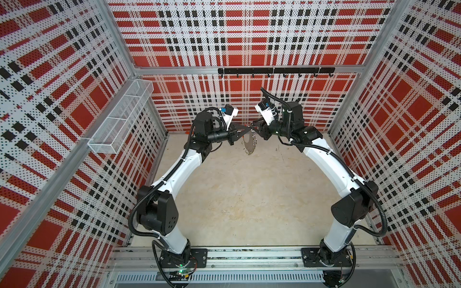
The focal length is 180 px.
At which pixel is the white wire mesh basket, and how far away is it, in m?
(109, 138), 0.698 m
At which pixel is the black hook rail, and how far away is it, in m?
(316, 70), 0.904 m
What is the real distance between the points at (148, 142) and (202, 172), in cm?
39.5
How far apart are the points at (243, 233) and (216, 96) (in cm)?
78.2
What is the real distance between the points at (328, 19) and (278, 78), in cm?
32.6
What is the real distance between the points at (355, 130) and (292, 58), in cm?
55.5
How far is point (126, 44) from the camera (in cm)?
84.2
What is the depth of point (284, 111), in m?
0.60
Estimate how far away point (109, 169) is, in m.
0.76
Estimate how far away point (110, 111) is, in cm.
73.0
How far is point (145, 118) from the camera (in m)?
1.07
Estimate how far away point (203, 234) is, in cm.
82.3
